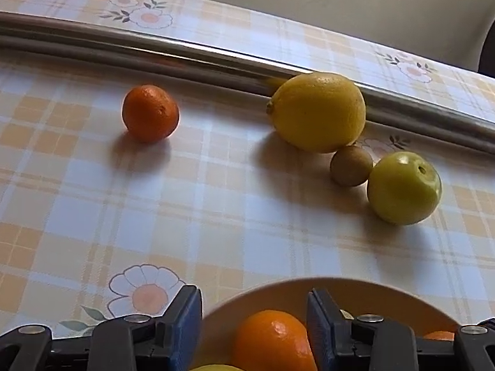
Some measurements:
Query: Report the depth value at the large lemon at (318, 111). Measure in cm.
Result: 29.6 cm
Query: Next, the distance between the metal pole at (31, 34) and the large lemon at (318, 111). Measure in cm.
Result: 21.2 cm
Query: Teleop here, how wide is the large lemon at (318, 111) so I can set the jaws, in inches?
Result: 2.5 in
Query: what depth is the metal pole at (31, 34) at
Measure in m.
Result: 0.309 m
